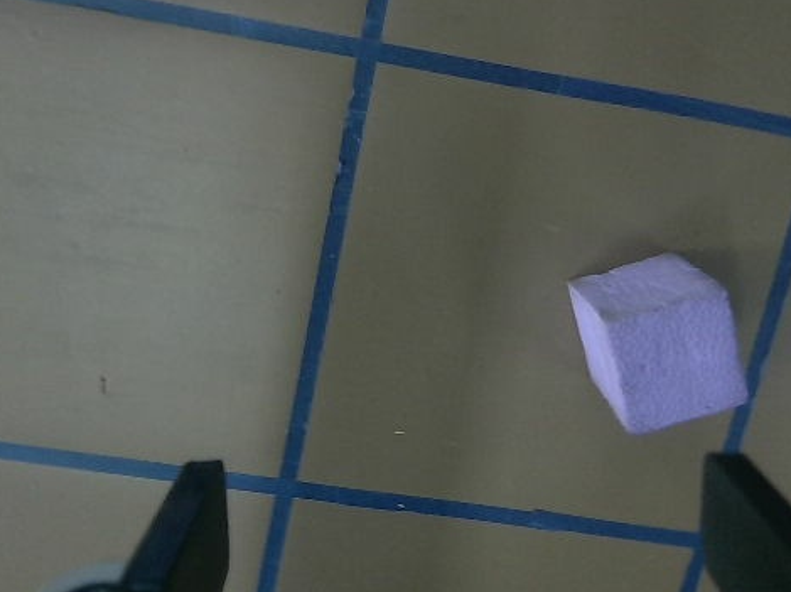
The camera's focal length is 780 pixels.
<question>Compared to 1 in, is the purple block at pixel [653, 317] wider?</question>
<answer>Yes</answer>
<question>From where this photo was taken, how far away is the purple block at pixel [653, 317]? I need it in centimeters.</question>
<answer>34.9</answer>
